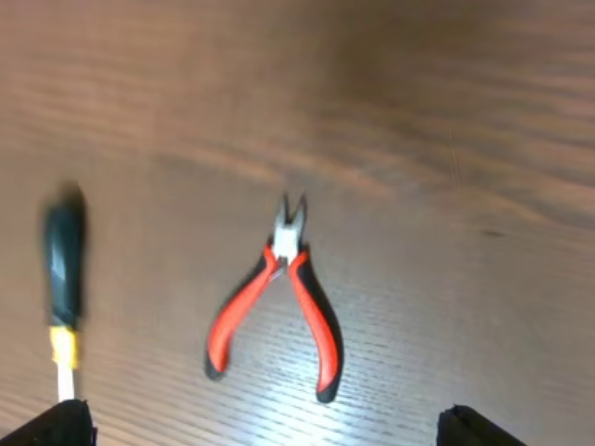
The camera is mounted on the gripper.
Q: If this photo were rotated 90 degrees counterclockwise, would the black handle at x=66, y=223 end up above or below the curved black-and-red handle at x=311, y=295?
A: below
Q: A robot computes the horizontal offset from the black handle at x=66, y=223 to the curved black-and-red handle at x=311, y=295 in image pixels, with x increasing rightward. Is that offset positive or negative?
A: positive
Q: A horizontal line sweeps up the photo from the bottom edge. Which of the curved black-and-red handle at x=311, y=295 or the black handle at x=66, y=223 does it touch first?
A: the curved black-and-red handle
